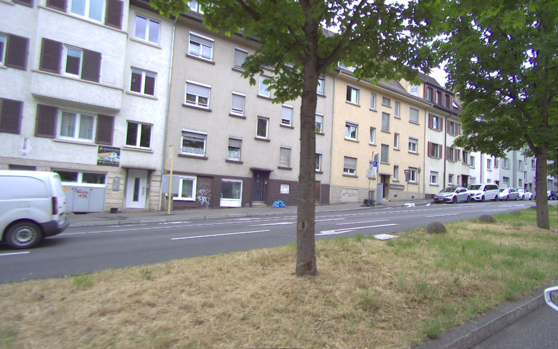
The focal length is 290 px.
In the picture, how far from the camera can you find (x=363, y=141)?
25.7 m

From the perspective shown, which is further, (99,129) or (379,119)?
(379,119)

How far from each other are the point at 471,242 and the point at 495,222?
16.2 feet

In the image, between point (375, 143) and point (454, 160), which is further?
point (454, 160)

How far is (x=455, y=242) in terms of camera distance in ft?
20.9

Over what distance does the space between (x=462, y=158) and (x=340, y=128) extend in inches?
818

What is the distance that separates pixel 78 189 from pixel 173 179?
7.59 metres

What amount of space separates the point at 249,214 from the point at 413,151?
2176 cm

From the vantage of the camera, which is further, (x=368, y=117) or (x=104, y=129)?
(x=368, y=117)

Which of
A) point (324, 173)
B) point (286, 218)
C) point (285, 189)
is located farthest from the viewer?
point (324, 173)

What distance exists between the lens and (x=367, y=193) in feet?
84.9

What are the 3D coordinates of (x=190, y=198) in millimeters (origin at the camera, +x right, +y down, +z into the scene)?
(-5543, 1285, 17442)

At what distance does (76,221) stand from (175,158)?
10.4 meters

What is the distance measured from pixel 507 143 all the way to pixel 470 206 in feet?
36.9

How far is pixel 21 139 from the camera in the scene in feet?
43.9

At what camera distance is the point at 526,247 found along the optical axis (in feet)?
18.8

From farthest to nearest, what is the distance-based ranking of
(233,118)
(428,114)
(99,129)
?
(428,114) → (233,118) → (99,129)

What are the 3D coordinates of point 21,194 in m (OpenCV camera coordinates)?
(-5.95, 0.38, 6.55)

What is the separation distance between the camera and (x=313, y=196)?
3888mm

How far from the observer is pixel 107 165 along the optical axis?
15179 mm

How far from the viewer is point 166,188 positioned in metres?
14.5

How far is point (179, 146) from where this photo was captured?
17355 millimetres

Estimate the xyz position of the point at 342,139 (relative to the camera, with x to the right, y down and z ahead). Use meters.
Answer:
(5.19, -3.04, 24.31)
